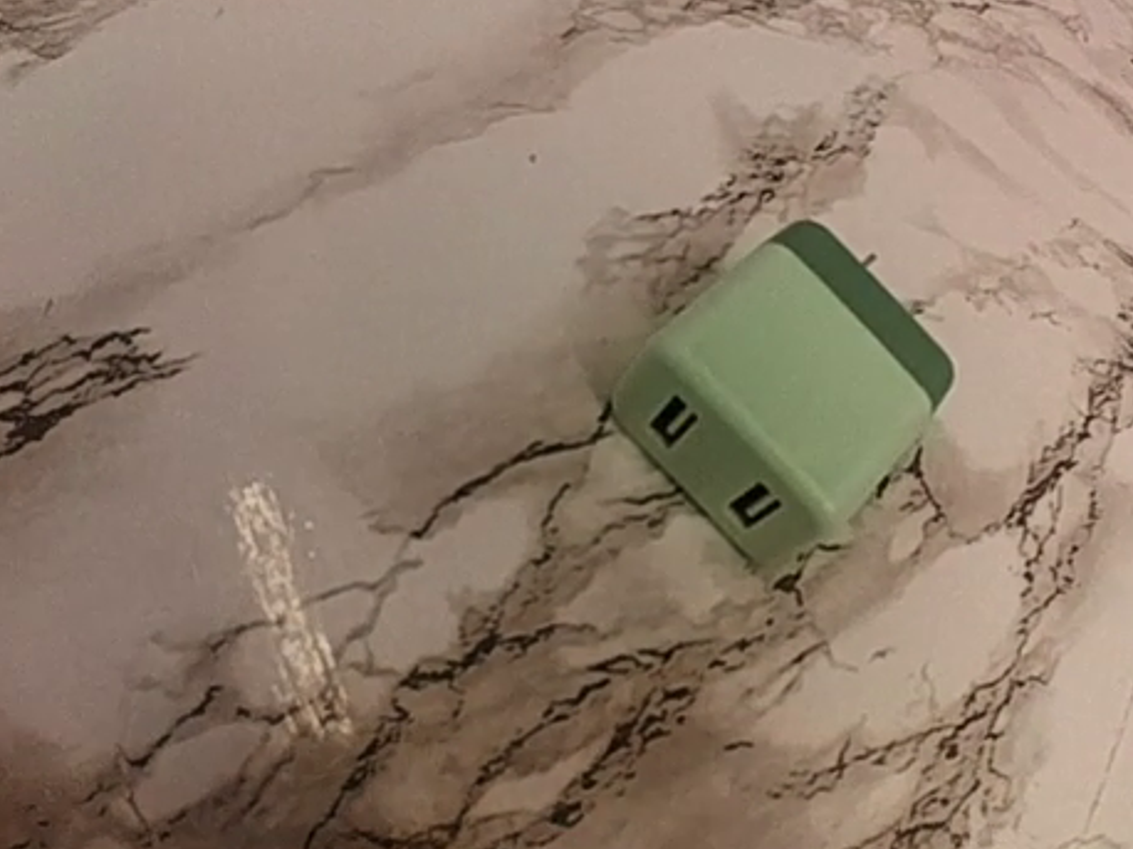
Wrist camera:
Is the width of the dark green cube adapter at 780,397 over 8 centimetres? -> no
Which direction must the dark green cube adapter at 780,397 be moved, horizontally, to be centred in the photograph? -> left
